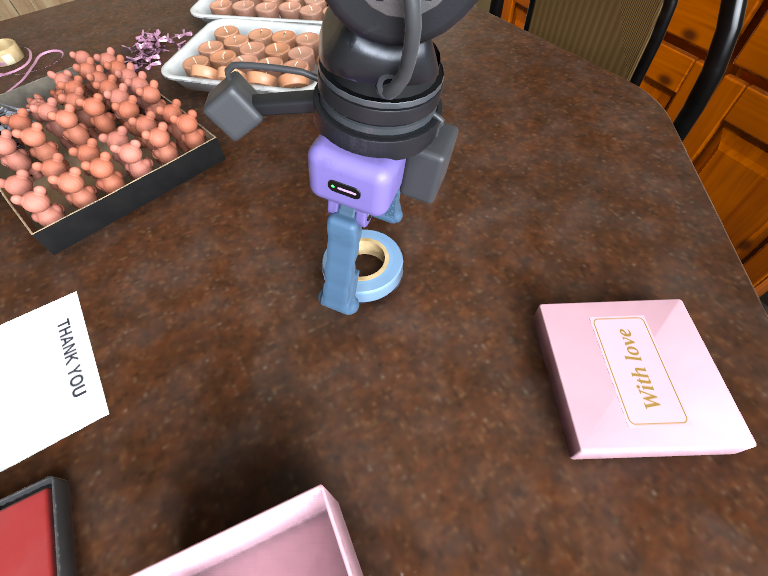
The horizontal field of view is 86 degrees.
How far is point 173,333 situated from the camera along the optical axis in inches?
12.86

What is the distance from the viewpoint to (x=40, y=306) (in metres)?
0.34

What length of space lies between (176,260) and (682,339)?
0.41 meters

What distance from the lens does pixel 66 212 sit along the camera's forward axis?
15.97 inches

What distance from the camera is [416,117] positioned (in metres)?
0.20

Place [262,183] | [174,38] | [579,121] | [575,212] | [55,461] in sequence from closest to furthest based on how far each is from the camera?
[55,461] → [575,212] → [262,183] → [579,121] → [174,38]

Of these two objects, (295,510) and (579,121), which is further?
(579,121)

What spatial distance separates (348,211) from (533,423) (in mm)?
188

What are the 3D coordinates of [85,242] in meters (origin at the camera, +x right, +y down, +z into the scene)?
(-0.281, -0.043, 0.385)

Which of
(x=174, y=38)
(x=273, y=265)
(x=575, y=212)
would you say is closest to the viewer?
(x=273, y=265)

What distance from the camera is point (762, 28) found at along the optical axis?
0.70m

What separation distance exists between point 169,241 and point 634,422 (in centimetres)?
40.1

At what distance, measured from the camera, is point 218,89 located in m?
0.22

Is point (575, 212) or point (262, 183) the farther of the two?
point (262, 183)

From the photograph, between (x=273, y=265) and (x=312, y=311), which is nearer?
(x=312, y=311)

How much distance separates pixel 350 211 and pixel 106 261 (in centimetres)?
26.8

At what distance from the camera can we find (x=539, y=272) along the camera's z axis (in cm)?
35.0

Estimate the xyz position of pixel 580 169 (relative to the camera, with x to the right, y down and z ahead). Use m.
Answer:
(0.203, -0.122, 0.423)

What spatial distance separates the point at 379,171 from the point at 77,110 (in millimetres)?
431

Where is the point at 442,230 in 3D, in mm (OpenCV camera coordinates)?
(54, -53, 381)

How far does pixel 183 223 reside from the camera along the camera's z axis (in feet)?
1.30

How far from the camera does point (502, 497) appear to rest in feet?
0.83

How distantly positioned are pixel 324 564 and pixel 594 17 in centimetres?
70.1
